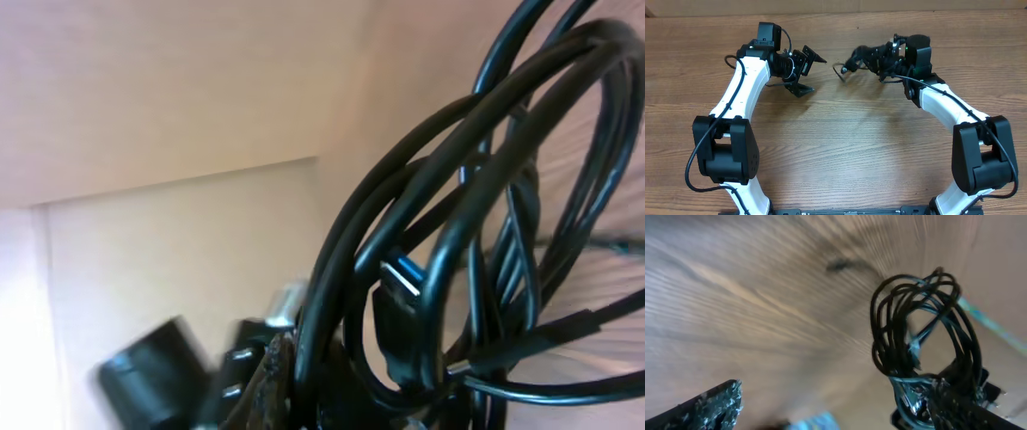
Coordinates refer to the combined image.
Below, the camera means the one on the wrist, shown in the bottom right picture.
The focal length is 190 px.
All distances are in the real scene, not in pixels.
Question: Measure point [828, 400] to point [834, 386], straight line.
Answer: 144mm

Question: Measure point [806, 302] to point [868, 234], straight line.
Answer: 116mm

Question: Measure point [754, 387] to point [706, 283], straight line.
Answer: 230mm

Question: How far is point [959, 241] from me, looking through this camera?
Answer: 430mm

Question: Quick one: point [754, 387] nearer the lens than point [834, 386]?
Answer: yes

Question: Which of these is closer to the viewer: point [868, 234] or point [706, 283]?
Answer: point [706, 283]

Question: what depth is point [828, 400] at
Answer: 768mm

